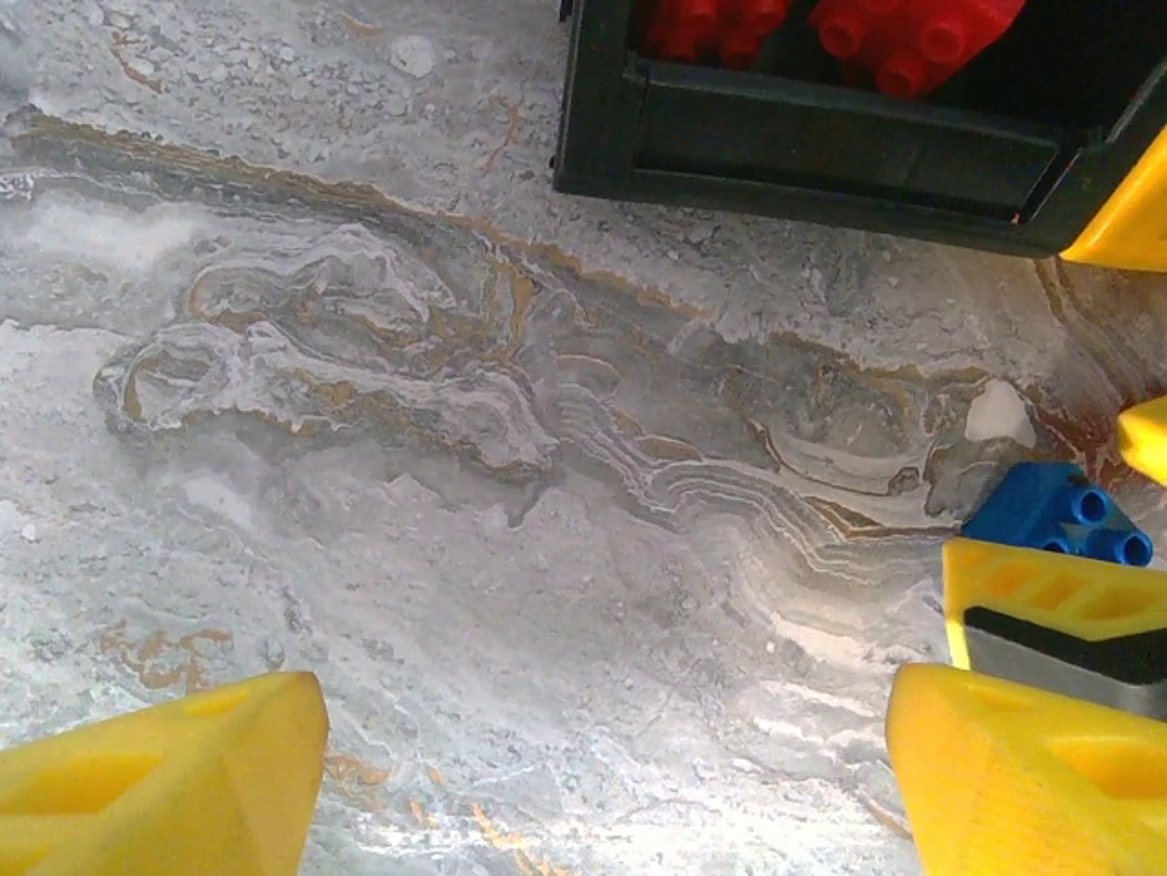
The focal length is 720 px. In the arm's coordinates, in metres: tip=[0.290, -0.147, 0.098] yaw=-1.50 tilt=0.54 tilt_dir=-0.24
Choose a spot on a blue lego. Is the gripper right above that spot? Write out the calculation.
Blue lego: at (1047, 506)
Spot straight below the gripper: (542, 605)
Offset right in the picture ≈ 0.123 m
Offset up in the picture ≈ 0.023 m
Picture right, in the arm's axes = (cos(yaw), sin(yaw)) = (cos(-1.50), sin(-1.50)) = (0.071, -0.997)
Picture up, in the arm's axes = (-sin(yaw), cos(yaw)) = (0.997, 0.071)
Move = offset right * picture right + offset up * picture up = 0.123 * (0.071, -0.997) + 0.023 * (0.997, 0.071) = (0.032, -0.121) m
Target = tip + move = (0.290, -0.147) + (0.032, -0.121) = (0.322, -0.268) m
Distance to move = sqrt(0.032^2 + (-0.121)^2) = 0.125 m
Lined up (within 0.02 m)? 0.125 >= 0.02, so no
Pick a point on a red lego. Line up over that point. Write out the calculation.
Red lego: at (690, 31)
Spot straight below the gripper: (542, 605)
Offset right in the picture ≈ 0.029 m
Offset up in the picture ≈ 0.127 m
Picture right, in the arm's axes = (cos(yaw), sin(yaw)) = (cos(-1.50), sin(-1.50)) = (0.071, -0.997)
Picture up, in the arm's axes = (-sin(yaw), cos(yaw)) = (0.997, 0.071)
Move = offset right * picture right + offset up * picture up = 0.029 * (0.071, -0.997) + 0.127 * (0.997, 0.071) = (0.129, -0.020) m
Target = tip + move = (0.290, -0.147) + (0.129, -0.020) = (0.419, -0.167) m
Distance to move = sqrt(0.129^2 + (-0.020)^2) = 0.131 m
Lined up before the move (within 0.02 m)? 0.131 >= 0.02, so no
